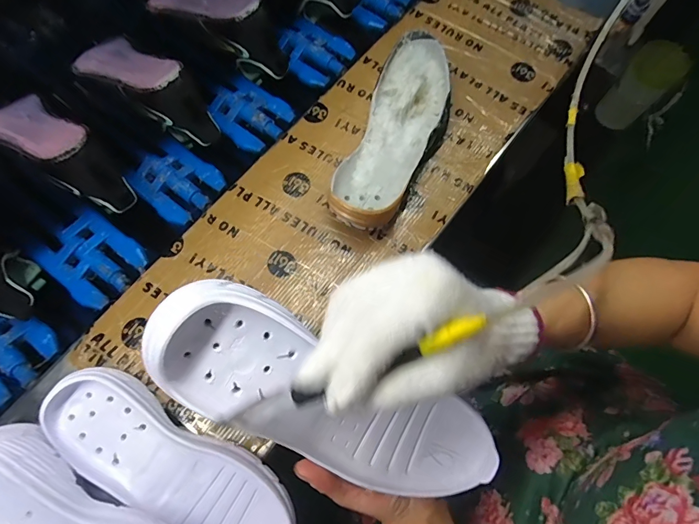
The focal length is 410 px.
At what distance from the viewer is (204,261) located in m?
0.470

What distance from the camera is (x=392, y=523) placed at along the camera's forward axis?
331 mm

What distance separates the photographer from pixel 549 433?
1.285 ft

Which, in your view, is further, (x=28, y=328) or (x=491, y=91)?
(x=491, y=91)

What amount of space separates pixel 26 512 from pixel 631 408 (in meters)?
0.558

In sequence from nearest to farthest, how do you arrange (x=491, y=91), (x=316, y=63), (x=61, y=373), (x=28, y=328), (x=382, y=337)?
(x=382, y=337) < (x=61, y=373) < (x=28, y=328) < (x=491, y=91) < (x=316, y=63)

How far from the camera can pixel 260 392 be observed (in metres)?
0.282

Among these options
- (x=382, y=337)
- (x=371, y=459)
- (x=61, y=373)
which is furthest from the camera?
(x=61, y=373)

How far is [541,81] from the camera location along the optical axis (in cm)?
55.3

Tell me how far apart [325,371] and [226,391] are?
89mm

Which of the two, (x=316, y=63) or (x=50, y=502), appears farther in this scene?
(x=316, y=63)

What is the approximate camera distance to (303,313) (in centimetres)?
45.2

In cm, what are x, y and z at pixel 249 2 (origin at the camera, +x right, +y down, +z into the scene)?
(-12.5, -32.4, 51.2)

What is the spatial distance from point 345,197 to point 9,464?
1.274ft

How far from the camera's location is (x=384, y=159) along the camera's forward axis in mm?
477

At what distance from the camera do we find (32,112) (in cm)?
49.0

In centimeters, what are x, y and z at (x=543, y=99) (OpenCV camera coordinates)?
(25.8, -21.6, 54.3)

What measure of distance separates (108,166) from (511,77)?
52.4 cm

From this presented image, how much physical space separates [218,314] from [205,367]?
0.036 metres

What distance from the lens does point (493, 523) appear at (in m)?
0.377

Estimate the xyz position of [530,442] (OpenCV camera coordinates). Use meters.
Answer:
(0.173, 0.172, 0.391)

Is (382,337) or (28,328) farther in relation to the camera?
(28,328)

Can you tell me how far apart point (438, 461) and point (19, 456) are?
347 millimetres
